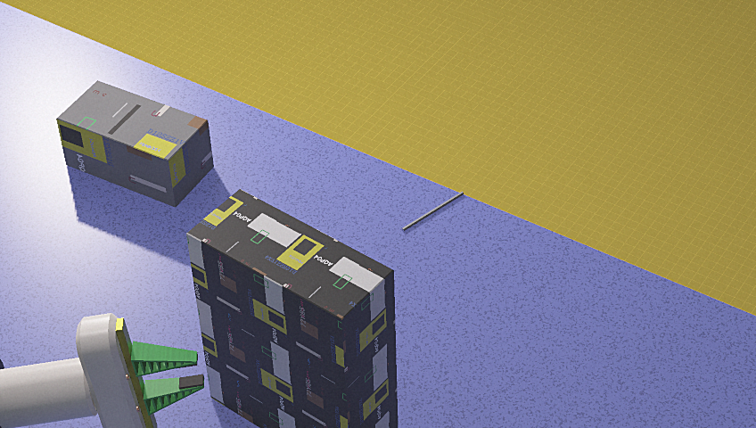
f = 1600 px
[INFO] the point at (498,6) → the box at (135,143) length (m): 1.8
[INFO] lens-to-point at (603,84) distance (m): 3.0
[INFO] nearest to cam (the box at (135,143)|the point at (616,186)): box at (135,143)
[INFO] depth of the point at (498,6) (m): 3.2
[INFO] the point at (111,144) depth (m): 1.6
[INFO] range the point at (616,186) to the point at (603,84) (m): 0.3
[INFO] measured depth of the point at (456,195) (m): 1.6
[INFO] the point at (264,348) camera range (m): 1.3
